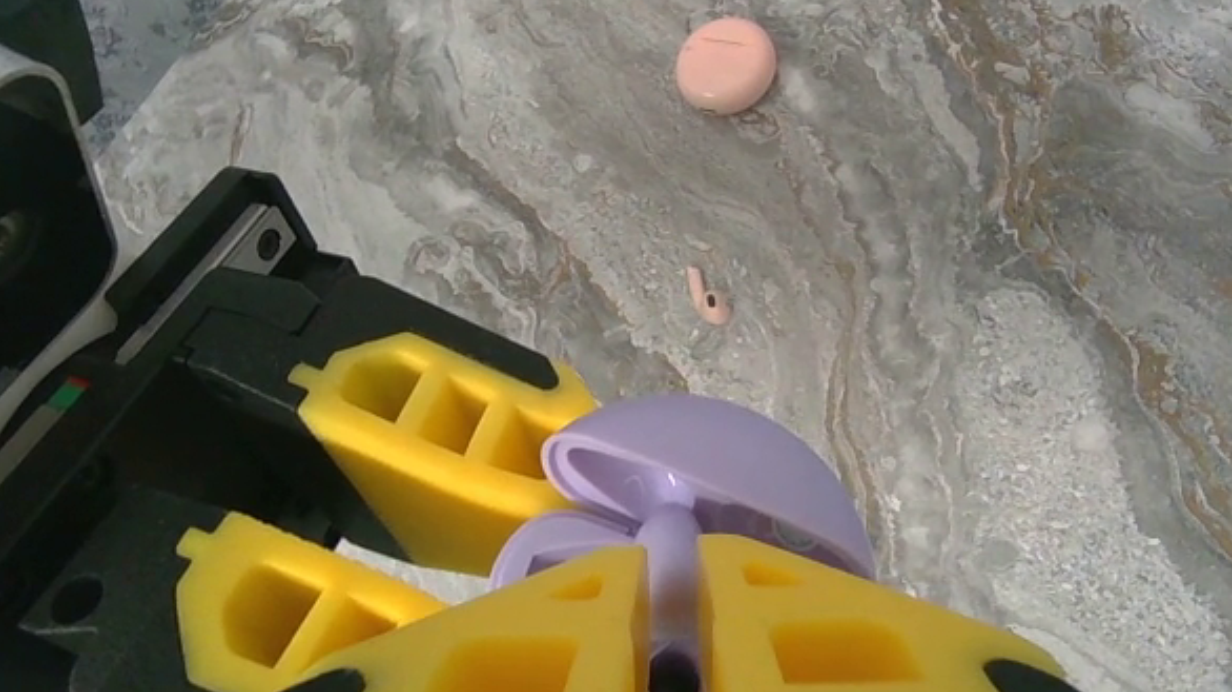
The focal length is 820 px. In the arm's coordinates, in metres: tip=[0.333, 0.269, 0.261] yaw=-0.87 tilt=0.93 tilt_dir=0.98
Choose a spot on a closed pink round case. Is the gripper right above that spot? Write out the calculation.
Closed pink round case: at (724, 66)
Where the gripper would land: (699, 582)
Error right in the picture ≈ -0.047 m, ignoring height (the point only appears right of the landing spot because of the viewpoint)
Error up in the picture ≈ 0.244 m
Picture right, in the arm's axes = (cos(yaw), sin(yaw)) = (cos(-0.87), sin(-0.87)) = (0.645, -0.764)
Picture up, in the arm's axes = (-sin(yaw), cos(yaw)) = (0.764, 0.645)
Move = error right × picture right + error up × picture up = -0.047 × (0.645, -0.764) + 0.244 × (0.764, 0.645) = (0.156, 0.193) m
New position = tip + move = (0.333, 0.269) + (0.156, 0.193) = (0.489, 0.462) m
Distance to move = √(0.156² + 0.193²) = 0.248 m
Lined up (within 0.02 m)? 0.248 ≥ 0.02, so no
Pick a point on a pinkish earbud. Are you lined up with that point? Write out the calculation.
Pinkish earbud: at (707, 299)
Where the gripper would land: (699, 582)
Error right in the picture ≈ -0.065 m
Error up in the picture ≈ 0.134 m
Picture right, in the arm's axes = (cos(yaw), sin(yaw)) = (cos(-0.87), sin(-0.87)) = (0.645, -0.764)
Picture up, in the arm's axes = (-sin(yaw), cos(yaw)) = (0.764, 0.645)
Move = error right × picture right + error up × picture up = -0.065 × (0.645, -0.764) + 0.134 × (0.764, 0.645) = (0.060, 0.136) m
New position = tip + move = (0.333, 0.269) + (0.060, 0.136) = (0.393, 0.405) m
Distance to move = √(0.060² + 0.136²) = 0.149 m
Lined up (within 0.02 m)? 0.149 ≥ 0.02, so no
